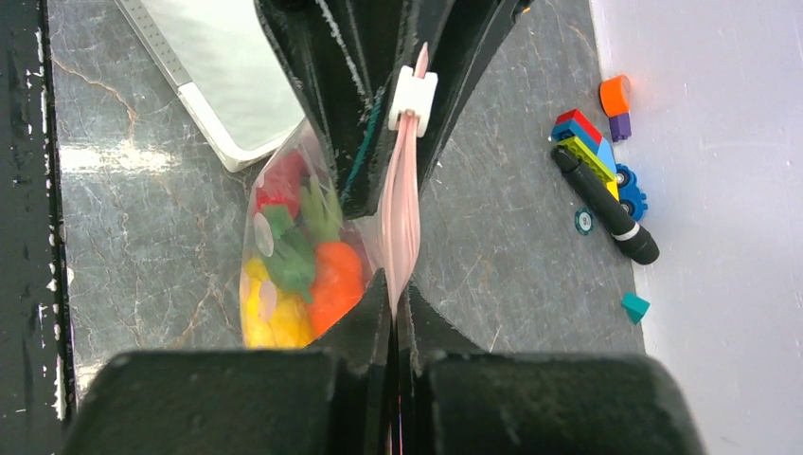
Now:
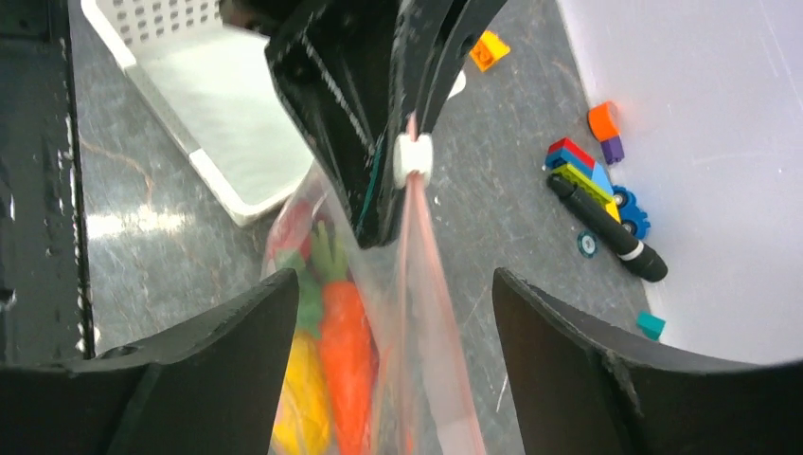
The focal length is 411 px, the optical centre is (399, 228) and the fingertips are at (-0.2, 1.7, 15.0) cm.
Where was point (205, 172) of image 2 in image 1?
[195, 110]
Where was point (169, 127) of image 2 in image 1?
[157, 54]
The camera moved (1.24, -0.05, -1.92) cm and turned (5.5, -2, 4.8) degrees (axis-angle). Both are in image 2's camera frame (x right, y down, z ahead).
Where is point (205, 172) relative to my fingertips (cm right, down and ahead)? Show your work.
Same point in image 1: (195, 110)
Lens distortion: small
Corrected for the turn = (195, 110) rotated by (-5.5, 2, -4.8) degrees = (209, 169)
Shift in x = 209 - 205 = 4 px, too small to triangulate
Depth by eye ≈ 31.0 cm
Right of the camera ≈ -14.8 cm
Down from the camera ≈ -4.3 cm
Offset = (right, down, depth) - fingertips = (-14.8, -4.3, 31.0) - (-0.2, 1.7, 15.0) = (-14.6, -6.0, 16.0) cm
Would closing now pinch that exact spot? no
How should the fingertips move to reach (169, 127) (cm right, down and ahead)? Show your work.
Same point in image 1: (157, 54)
Lens distortion: small
Corrected for the turn = (157, 54) rotated by (-5.5, 2, -4.8) degrees = (172, 121)
Shift in y = 121 - 127 = -6 px, too small to triangulate
Depth by eye ≈ 30.7 cm
Right of the camera ≈ -17.3 cm
Down from the camera ≈ -7.7 cm
Offset = (right, down, depth) - fingertips = (-17.3, -7.7, 30.7) - (-0.2, 1.7, 15.0) = (-17.1, -9.4, 15.7) cm
Would closing now pinch that exact spot? no
